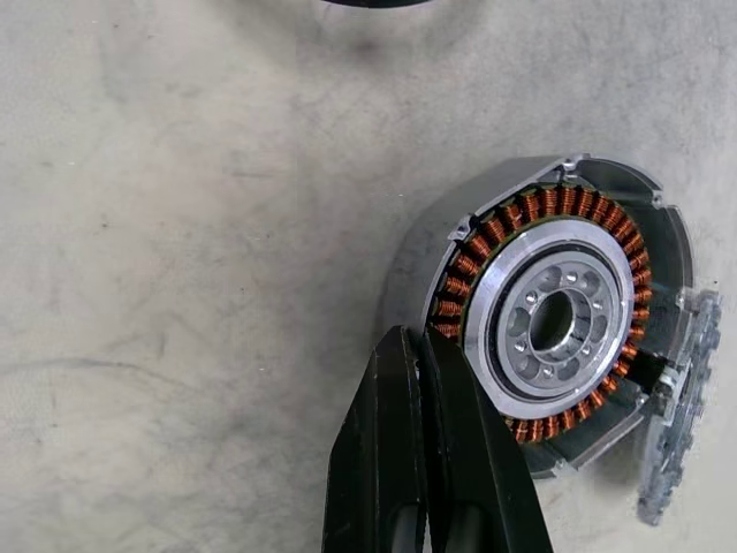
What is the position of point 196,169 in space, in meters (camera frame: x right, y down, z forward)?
(-0.033, -0.021, 0.090)

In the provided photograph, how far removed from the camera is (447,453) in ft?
0.214

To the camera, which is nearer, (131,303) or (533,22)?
(131,303)

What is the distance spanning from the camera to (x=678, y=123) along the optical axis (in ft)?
0.502

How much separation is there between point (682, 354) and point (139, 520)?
14.7cm

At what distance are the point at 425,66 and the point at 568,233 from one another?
0.053 m

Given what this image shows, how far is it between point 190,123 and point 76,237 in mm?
30

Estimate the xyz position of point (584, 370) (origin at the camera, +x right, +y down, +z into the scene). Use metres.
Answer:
(0.060, 0.026, 0.120)

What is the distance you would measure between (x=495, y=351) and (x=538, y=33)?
3.40 inches

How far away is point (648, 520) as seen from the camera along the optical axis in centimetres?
14.6

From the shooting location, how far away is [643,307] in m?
0.130

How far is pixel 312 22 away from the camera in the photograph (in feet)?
0.310

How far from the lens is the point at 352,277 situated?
10.8 centimetres

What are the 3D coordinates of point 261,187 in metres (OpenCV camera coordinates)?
(-0.021, -0.019, 0.096)

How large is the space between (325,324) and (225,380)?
0.084 ft

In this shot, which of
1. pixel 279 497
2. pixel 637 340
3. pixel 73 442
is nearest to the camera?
pixel 73 442

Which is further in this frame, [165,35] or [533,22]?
[533,22]

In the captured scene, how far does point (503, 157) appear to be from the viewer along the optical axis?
0.125m

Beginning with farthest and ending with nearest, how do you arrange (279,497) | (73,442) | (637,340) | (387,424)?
(637,340)
(279,497)
(73,442)
(387,424)

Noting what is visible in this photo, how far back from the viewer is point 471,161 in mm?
120

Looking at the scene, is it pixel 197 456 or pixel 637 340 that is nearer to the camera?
pixel 197 456

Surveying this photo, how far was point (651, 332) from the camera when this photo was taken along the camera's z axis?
0.135m

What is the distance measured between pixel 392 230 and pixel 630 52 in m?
0.098
